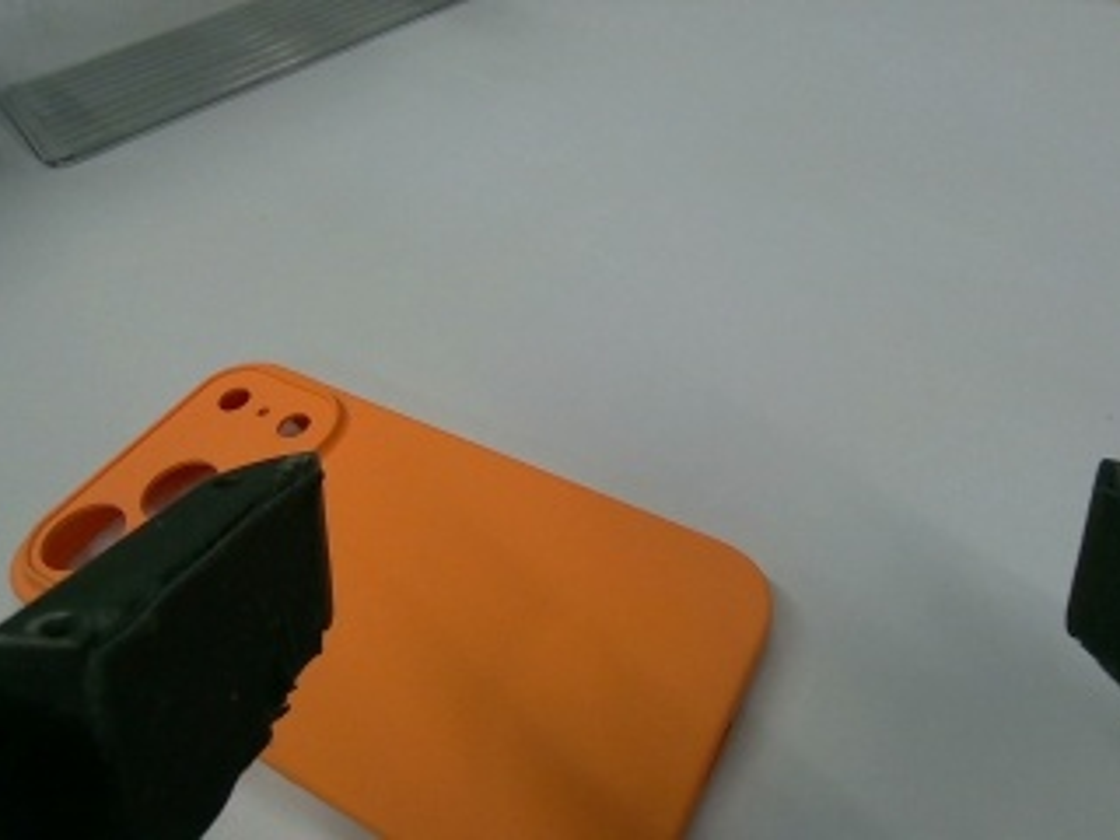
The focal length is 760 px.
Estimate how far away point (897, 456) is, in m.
0.17
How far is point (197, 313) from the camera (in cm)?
23.0
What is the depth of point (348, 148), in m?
0.29
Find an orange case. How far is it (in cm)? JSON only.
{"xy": [516, 698], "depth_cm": 13.1}
